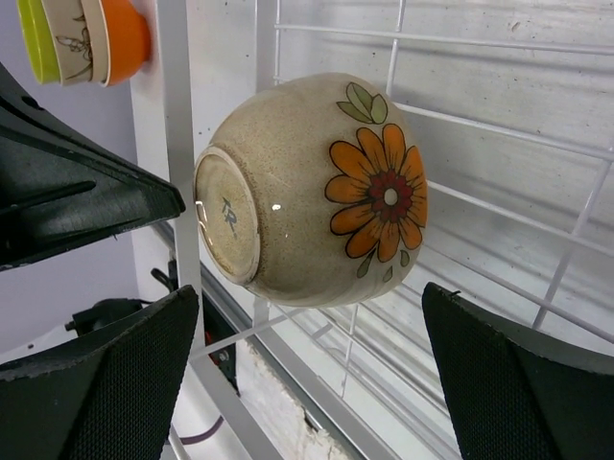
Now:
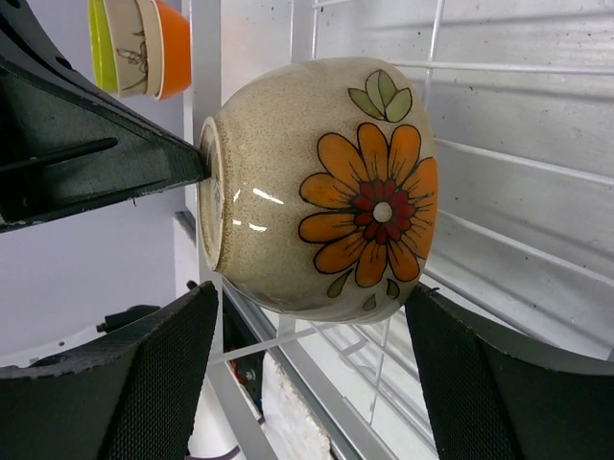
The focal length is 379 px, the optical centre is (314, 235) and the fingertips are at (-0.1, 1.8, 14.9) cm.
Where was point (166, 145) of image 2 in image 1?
[143, 186]
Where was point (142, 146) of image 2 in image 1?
[119, 187]
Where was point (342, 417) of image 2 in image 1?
[316, 393]
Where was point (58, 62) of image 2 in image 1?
[24, 103]
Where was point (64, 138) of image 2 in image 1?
[41, 182]
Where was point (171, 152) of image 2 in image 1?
[148, 193]
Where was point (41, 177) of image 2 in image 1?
[21, 218]
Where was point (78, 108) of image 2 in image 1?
[54, 156]
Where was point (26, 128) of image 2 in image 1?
[3, 176]
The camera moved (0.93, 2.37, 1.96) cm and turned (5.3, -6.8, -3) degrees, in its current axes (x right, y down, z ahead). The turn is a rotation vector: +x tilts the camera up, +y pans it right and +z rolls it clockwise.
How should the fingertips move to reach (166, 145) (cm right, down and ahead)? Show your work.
Match in image 1: (143, 186)
Lens distortion: small
Without the rotation = (143, 186) rotated by (-5.3, 6.8, 3) degrees = (197, 215)
Parallax in y = 215 - 145 = 70 px
Pixels from centre = 215 - 235 = -20 px
Depth = (focal length * move down - pixels from centre * move ahead) / parallax = (379 * 2.37 - (-20) * 1.96) / 70 = (898.23 - (-39.2)) / 70 = 937.43 / 70 = 13.4 cm
Right of the camera = (x - centre x) * depth / focal length = (166 - 314) * 13.4 / 379 = -5.2 cm
Down from the camera = (y - centre y) * depth / focal length = (145 - 235) * 13.4 / 379 = -3.2 cm
From the fingertips = (right, down, depth) - fingertips = (-5.2, -3.2, 13.4) - (-0.1, 1.8, 14.9) = (-5.1, -5.0, -1.5) cm
Between the fingers? no
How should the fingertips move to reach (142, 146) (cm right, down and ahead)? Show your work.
Match in image 1: (119, 187)
Lens distortion: small
Without the rotation = (119, 187) rotated by (-5.3, 6.8, 3) degrees = (176, 215)
Parallax in y = 215 - 146 = 69 px
Pixels from centre = 215 - 235 = -20 px
Depth = (focal length * move down - pixels from centre * move ahead) / parallax = (379 * 2.37 - (-20) * 1.96) / 69 = (898.23 - (-39.2)) / 69 = 937.43 / 69 = 13.6 cm
Right of the camera = (x - centre x) * depth / focal length = (142 - 314) * 13.6 / 379 = -6.2 cm
Down from the camera = (y - centre y) * depth / focal length = (146 - 235) * 13.6 / 379 = -3.2 cm
From the fingertips = (right, down, depth) - fingertips = (-6.2, -3.2, 13.6) - (-0.1, 1.8, 14.9) = (-6.1, -5.0, -1.3) cm
Between the fingers? no
